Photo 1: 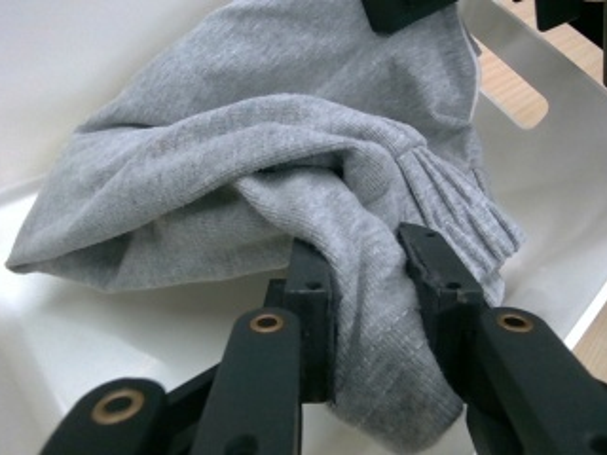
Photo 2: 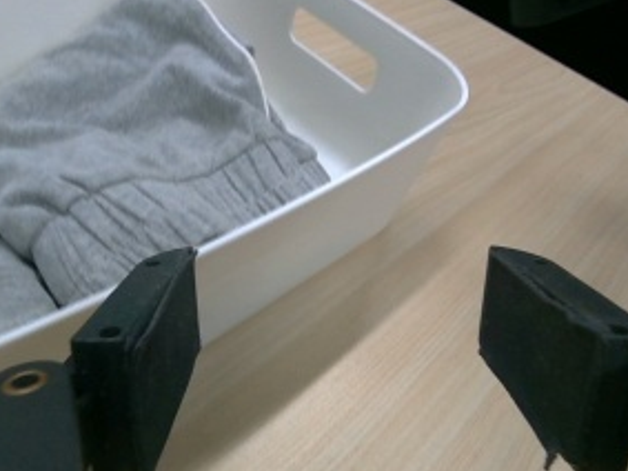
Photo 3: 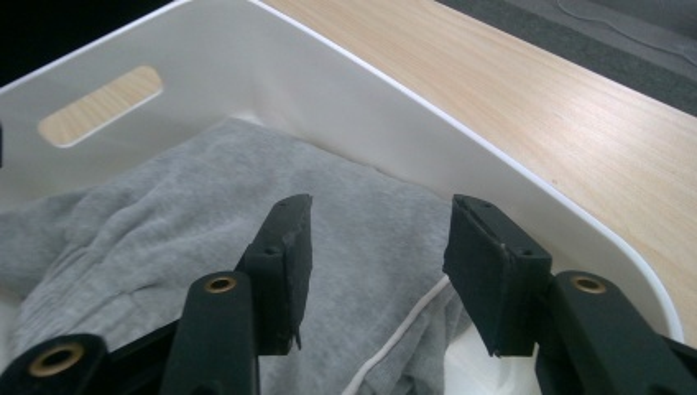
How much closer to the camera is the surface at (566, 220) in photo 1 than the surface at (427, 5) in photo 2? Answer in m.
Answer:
0.322
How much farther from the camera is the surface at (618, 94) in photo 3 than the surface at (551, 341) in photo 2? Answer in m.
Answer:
0.196
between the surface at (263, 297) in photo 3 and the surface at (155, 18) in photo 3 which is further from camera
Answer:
surface at (155, 18) in photo 3
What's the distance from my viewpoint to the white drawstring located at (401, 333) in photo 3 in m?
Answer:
0.126
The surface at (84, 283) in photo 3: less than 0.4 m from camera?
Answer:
yes
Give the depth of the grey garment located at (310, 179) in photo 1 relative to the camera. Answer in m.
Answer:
0.103
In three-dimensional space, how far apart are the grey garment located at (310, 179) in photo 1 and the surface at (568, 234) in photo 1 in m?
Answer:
0.181
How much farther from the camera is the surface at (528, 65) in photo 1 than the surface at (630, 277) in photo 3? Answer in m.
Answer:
0.103
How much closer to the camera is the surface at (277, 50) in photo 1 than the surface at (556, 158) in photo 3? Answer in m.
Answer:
0.082
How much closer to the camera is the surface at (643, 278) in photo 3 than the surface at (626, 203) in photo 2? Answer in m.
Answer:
0.261
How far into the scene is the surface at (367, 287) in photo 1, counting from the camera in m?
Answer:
0.089
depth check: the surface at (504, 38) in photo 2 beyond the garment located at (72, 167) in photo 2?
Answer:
yes
